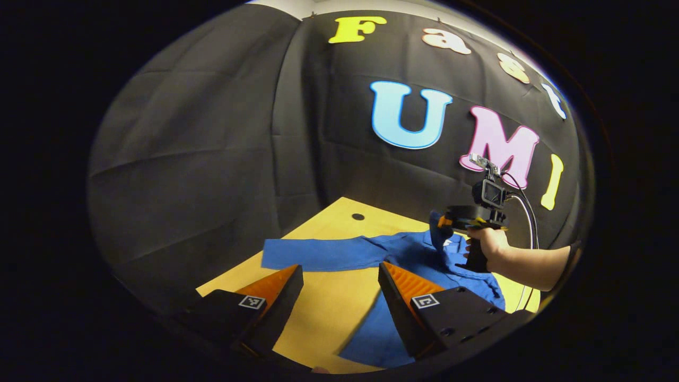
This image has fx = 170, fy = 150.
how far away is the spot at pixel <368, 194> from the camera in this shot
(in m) approx. 0.798 m
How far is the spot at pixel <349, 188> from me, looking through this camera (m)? approx. 0.833 m
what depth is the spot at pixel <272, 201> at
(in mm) approx. 857 mm
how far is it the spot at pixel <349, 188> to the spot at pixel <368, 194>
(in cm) approx. 10.2 cm
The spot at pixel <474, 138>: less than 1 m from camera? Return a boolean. true
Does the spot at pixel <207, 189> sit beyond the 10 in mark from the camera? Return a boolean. true
